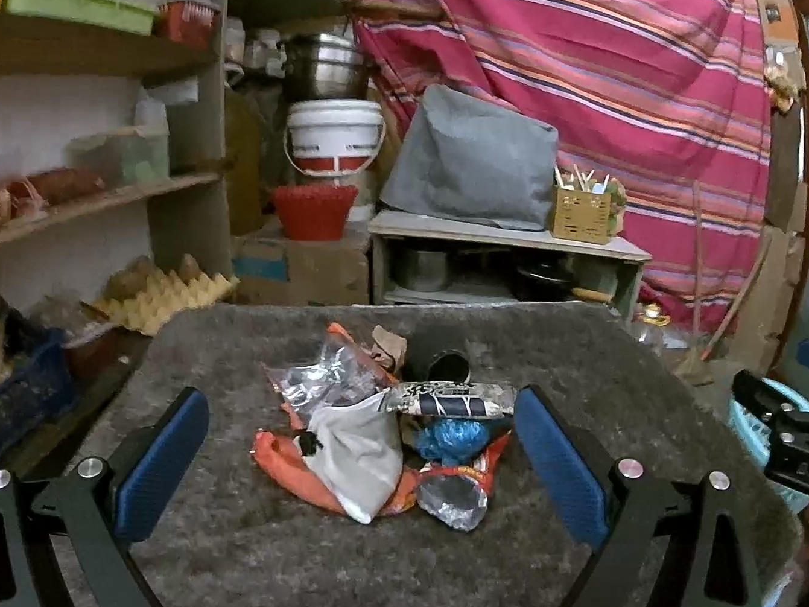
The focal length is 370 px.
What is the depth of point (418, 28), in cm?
104.5
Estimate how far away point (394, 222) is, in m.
0.965
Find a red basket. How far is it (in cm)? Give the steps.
Location: (310, 210)
Edge pixels: (277, 212), (348, 212)
Size in pixels = 348 - 277 = 71 px
Real size ≈ 17.9 cm
Depth = focal length × real size / size in pixels = 370 × 17.9 / 71 = 93.3 cm
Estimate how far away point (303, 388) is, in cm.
31.1
